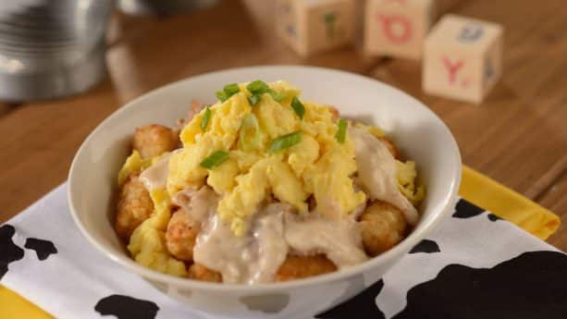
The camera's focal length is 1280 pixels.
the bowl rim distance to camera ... 483 millimeters
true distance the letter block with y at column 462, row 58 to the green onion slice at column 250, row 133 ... 234 millimeters
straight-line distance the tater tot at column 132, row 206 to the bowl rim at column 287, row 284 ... 93 millimeters
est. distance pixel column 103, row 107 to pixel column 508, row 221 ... 258 millimeters
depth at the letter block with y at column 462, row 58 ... 720 millimeters
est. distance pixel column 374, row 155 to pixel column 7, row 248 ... 177 millimeters
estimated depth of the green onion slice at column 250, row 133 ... 521 millimeters
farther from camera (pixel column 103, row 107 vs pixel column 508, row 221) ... pixel column 103, row 107
